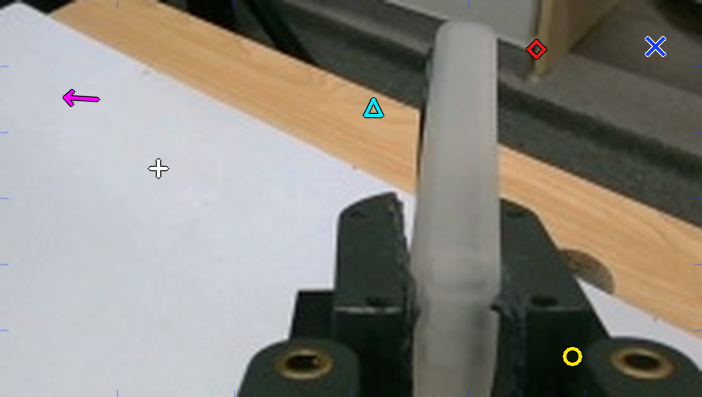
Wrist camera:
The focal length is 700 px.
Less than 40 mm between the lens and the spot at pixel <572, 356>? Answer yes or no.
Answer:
No
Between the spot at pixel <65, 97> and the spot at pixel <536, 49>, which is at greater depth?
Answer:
The spot at pixel <536, 49>
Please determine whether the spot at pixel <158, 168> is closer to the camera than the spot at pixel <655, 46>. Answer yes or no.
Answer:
Yes
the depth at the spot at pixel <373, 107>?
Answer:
530 mm
